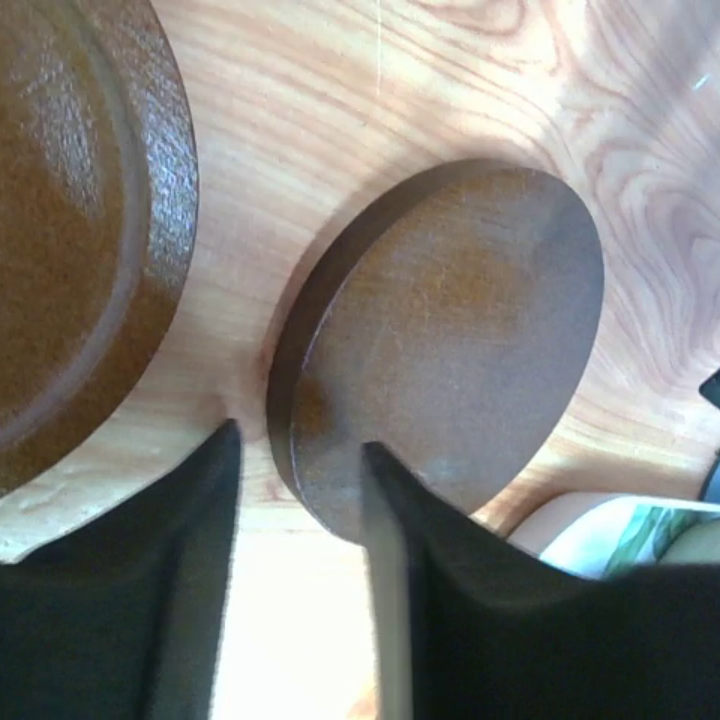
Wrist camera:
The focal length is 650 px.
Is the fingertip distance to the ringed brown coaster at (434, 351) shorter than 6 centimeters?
yes

